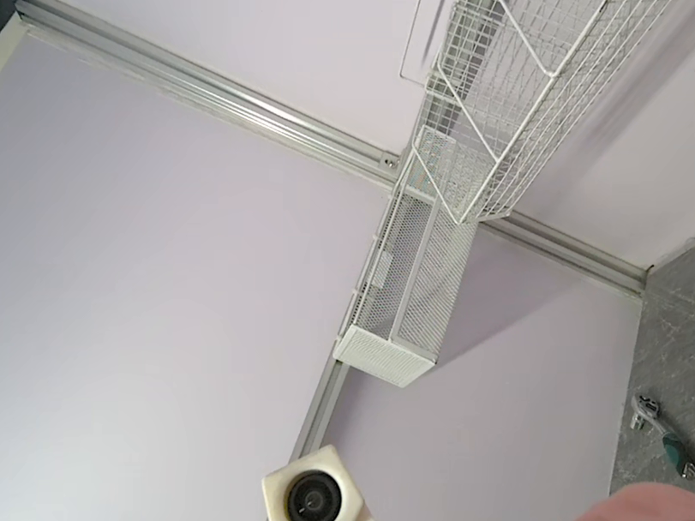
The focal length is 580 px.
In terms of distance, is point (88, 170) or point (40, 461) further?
point (88, 170)

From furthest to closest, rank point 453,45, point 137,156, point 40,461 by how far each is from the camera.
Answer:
point 137,156 > point 40,461 > point 453,45

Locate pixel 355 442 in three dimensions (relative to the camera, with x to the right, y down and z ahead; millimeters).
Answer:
(14, 217, 716)

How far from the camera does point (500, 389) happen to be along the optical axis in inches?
29.95

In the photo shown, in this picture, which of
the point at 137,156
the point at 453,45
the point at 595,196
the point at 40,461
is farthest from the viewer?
the point at 137,156

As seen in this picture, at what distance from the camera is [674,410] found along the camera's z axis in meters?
0.602

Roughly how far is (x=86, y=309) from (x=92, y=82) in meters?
0.300

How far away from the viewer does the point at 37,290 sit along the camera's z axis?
74.2 centimetres

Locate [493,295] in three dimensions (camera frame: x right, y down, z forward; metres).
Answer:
(0.216, 0.049, 0.816)

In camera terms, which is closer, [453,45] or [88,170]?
[453,45]

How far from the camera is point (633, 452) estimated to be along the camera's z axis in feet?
2.111

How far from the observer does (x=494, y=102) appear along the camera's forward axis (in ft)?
2.176

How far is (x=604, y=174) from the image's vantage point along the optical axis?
2.340ft

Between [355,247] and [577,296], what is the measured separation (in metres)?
0.339

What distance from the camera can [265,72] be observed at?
79.8 cm

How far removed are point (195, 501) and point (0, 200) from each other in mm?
421

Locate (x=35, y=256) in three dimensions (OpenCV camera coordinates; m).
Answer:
(-0.366, 0.001, 0.757)

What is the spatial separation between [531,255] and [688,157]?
26.3 centimetres

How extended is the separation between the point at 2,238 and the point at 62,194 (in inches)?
3.27

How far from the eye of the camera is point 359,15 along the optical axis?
0.659 metres

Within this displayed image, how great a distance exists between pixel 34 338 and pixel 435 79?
0.537 meters

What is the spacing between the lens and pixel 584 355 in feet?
2.589

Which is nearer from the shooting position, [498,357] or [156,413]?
[156,413]
